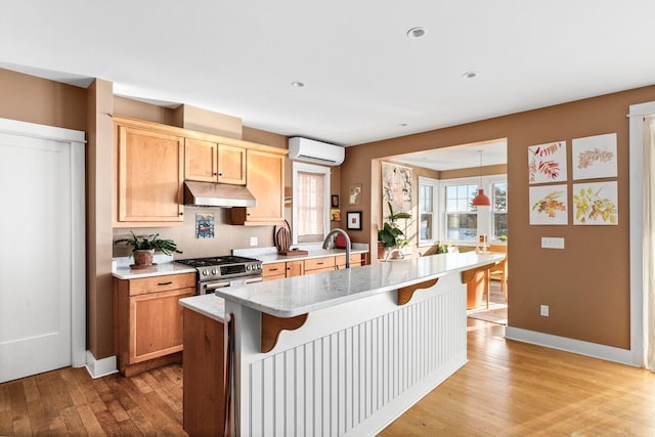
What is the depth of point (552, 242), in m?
3.748
